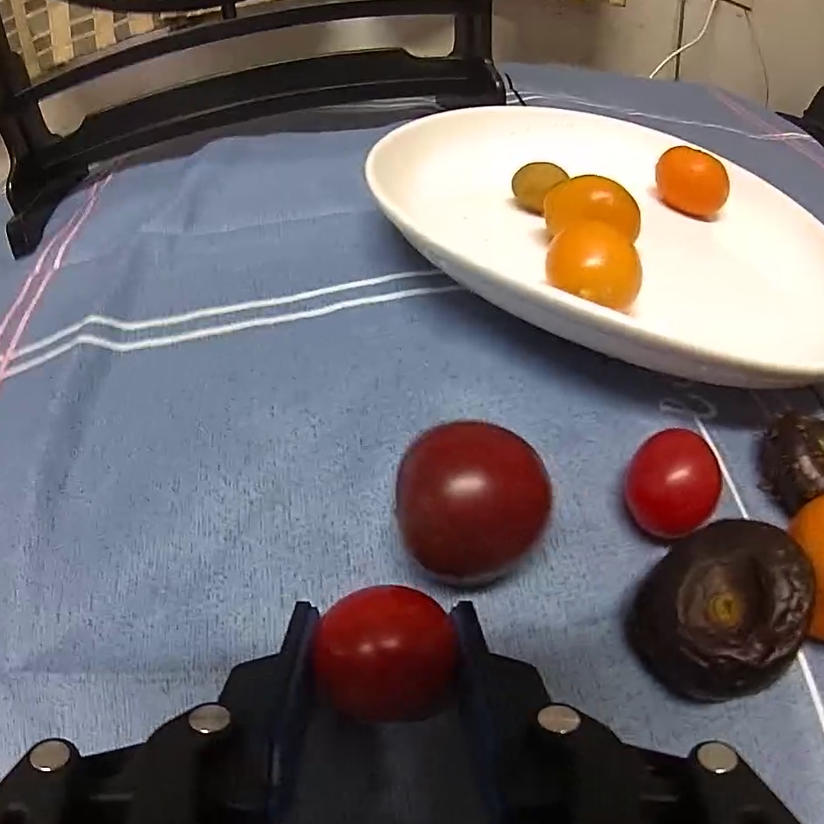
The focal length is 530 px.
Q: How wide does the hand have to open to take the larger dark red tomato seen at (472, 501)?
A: around 3.5 centimeters
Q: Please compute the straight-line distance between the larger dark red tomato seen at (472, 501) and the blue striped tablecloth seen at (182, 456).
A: around 9.8 centimeters
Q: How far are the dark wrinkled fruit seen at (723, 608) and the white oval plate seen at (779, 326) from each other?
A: around 16.2 centimeters
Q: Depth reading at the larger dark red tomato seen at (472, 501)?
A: around 11.0 centimeters
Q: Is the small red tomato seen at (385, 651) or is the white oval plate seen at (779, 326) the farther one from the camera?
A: the white oval plate
